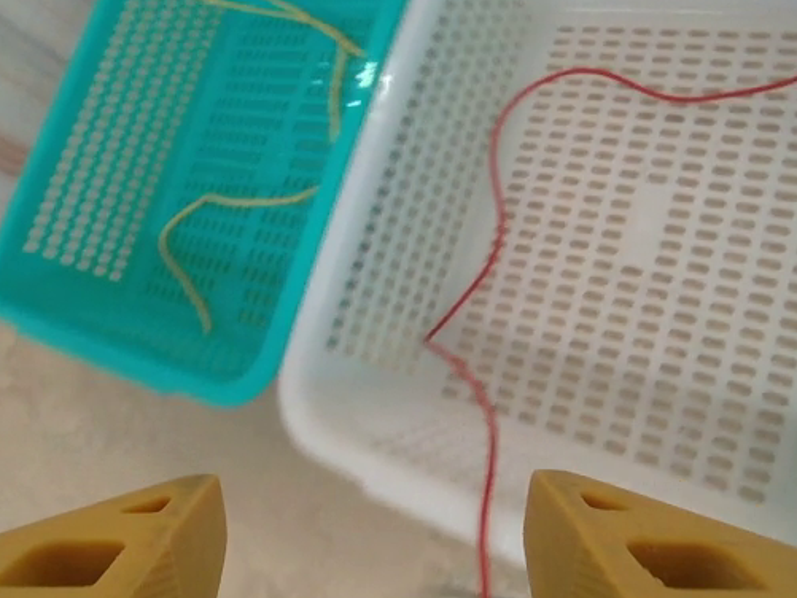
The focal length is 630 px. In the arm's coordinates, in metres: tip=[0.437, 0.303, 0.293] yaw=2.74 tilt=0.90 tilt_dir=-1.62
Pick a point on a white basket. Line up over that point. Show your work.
White basket: pixel (672, 337)
Where the gripper would land: (587, 504)
Offset right in the picture ≈ 0.052 m
Offset up in the picture ≈ 0.082 m
Picture right, in the arm's axes = (cos(yaw), sin(yaw)) = (cos(2.74), sin(2.74)) = (-0.920, 0.391)
Picture up, in the arm's axes = (-sin(yaw), cos(yaw)) = (-0.391, -0.920)
Move = offset right · picture right + offset up · picture up = 0.052 · (-0.920, 0.391) + 0.082 · (-0.391, -0.920) = (-0.080, -0.055) m
Target = tip + move = (0.437, 0.303) + (-0.080, -0.055) = (0.357, 0.248) m
Distance to move = √((-0.080)² + (-0.055)²) = 0.097 m
Already lined up (within 0.02 m)? 0.097 ≥ 0.02, so no
